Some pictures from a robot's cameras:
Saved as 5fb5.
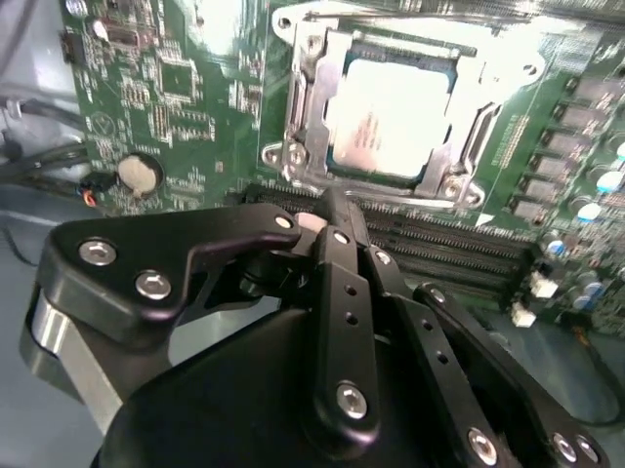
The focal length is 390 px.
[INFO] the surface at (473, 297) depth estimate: 20.6 cm
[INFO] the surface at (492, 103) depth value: 15.0 cm
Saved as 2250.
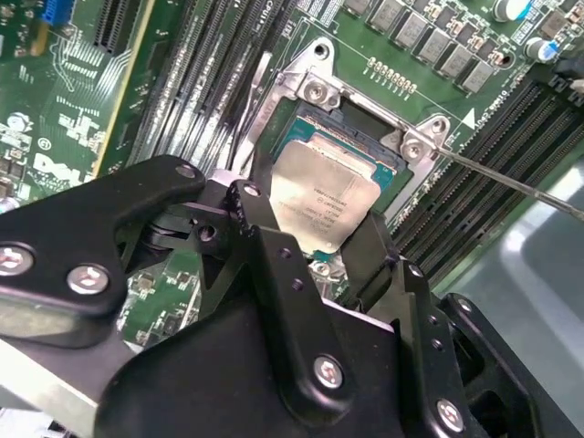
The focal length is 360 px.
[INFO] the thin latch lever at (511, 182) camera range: 11.2 cm
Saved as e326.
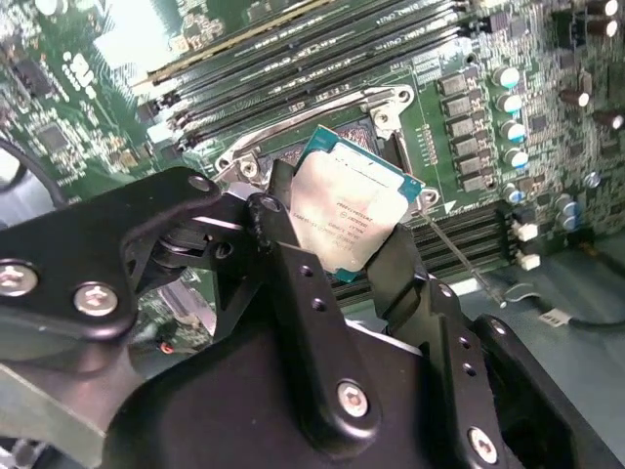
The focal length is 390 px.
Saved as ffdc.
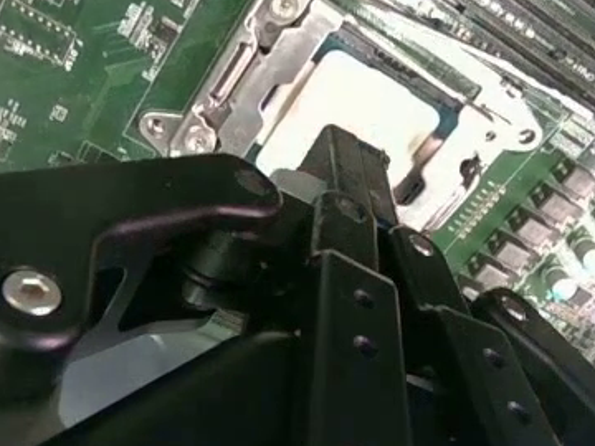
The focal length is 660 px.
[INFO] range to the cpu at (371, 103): 18.1 cm
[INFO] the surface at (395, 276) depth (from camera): 12.0 cm
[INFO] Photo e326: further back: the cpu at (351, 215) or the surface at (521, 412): the cpu at (351, 215)
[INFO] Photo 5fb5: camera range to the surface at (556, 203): 17.1 cm
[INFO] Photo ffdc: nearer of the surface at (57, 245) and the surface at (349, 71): the surface at (57, 245)
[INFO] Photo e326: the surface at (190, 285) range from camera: 24.2 cm
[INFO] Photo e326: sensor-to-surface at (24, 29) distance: 16.9 cm
